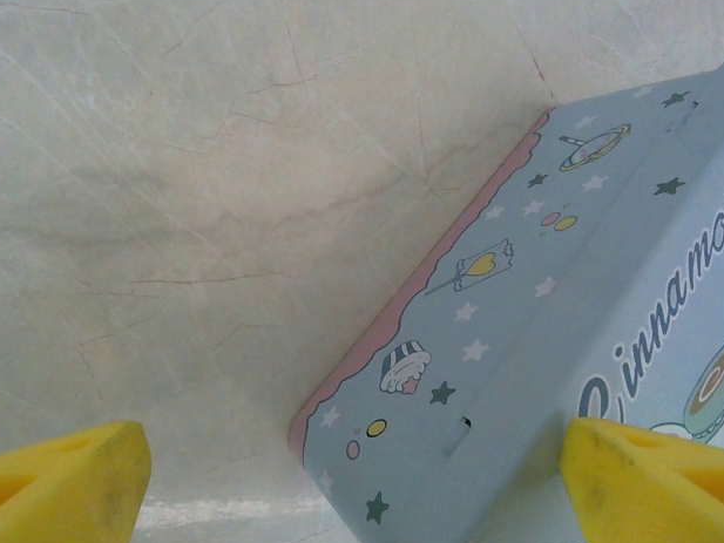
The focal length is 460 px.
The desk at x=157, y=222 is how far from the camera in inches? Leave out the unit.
4.8
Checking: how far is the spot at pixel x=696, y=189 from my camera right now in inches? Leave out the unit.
4.1
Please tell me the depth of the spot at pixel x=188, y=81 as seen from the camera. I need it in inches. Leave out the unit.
4.7
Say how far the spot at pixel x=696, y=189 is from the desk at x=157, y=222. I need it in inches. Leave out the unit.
5.1
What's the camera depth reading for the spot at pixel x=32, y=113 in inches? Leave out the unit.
4.1
